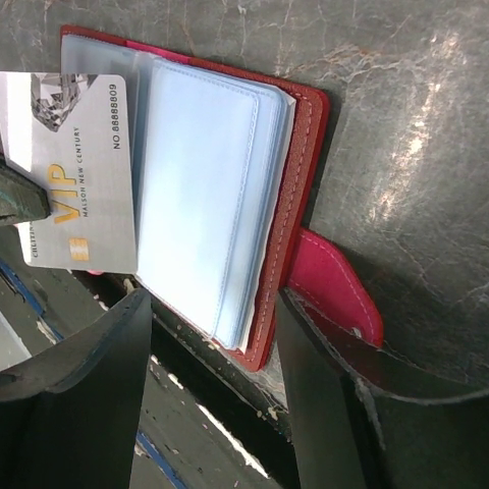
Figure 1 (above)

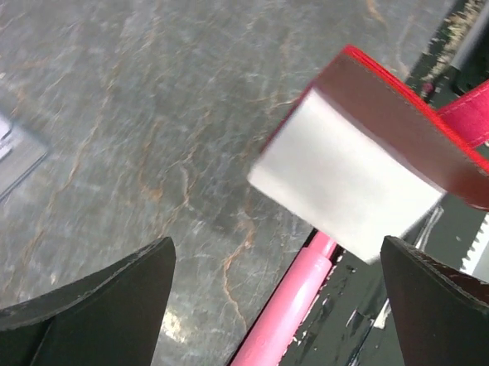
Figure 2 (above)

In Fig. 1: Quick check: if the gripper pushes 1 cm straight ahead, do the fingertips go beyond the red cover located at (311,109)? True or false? False
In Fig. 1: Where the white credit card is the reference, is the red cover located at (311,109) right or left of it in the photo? right
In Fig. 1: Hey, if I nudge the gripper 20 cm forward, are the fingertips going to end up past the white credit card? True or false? True
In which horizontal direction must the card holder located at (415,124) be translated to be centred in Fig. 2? left
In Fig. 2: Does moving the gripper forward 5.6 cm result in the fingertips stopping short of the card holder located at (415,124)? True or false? False
